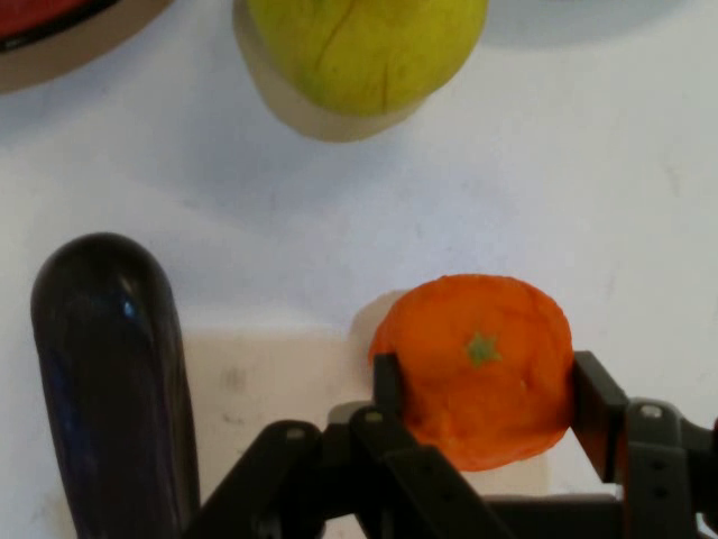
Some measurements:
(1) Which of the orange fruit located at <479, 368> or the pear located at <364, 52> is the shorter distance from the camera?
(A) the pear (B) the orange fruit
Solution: (B)
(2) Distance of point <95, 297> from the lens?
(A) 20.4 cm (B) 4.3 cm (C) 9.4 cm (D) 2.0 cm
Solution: (A)
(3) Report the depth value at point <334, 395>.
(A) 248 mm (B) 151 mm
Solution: (A)
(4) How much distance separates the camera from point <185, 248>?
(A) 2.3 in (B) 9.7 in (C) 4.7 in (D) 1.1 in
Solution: (B)
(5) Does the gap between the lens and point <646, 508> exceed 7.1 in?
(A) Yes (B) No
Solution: (B)
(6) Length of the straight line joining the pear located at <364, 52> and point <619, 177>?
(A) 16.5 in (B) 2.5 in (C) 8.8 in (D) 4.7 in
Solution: (D)
